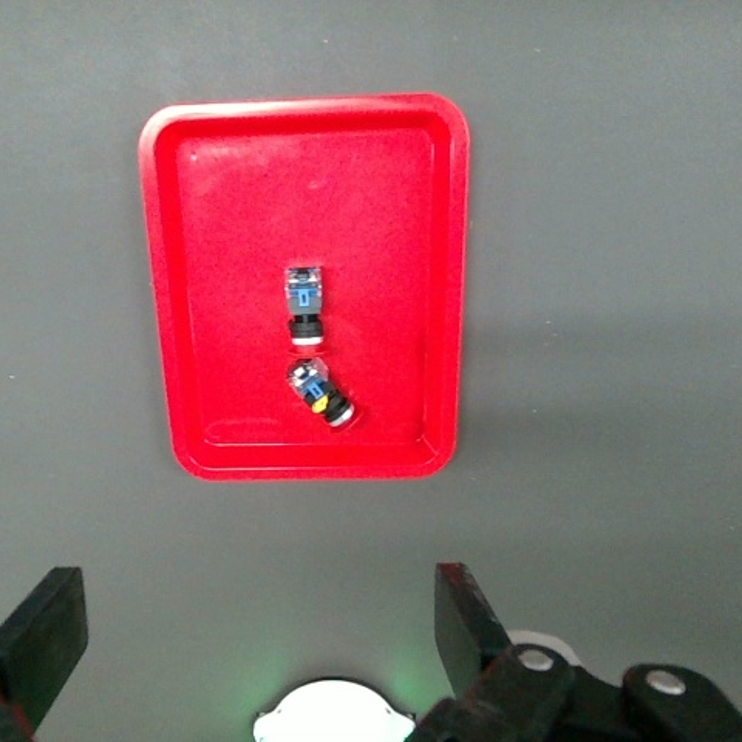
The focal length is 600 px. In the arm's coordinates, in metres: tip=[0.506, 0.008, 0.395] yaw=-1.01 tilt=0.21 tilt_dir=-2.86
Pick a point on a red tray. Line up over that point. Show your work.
Red tray: pixel (218, 280)
Going straight down, the gripper lands at: (313, 326)
Gap right in the image ≈ -0.086 m
Gap up in the image ≈ 0.036 m
Image right, in the arm's axes = (cos(yaw), sin(yaw)) = (cos(-1.01), sin(-1.01)) = (0.532, -0.847)
Image up, in the arm's axes = (-sin(yaw), cos(yaw)) = (0.847, 0.532)
Move = gap right × image right + gap up × image up = -0.086 × (0.532, -0.847) + 0.036 × (0.847, 0.532) = (-0.015, 0.092) m
New position = tip + move = (0.506, 0.008) + (-0.015, 0.092) = (0.491, 0.100) m
Distance to move = √((-0.015)² + 0.092²) = 0.093 m
Lined up before moving (within 0.02 m)? 0.093 ≥ 0.02, so no
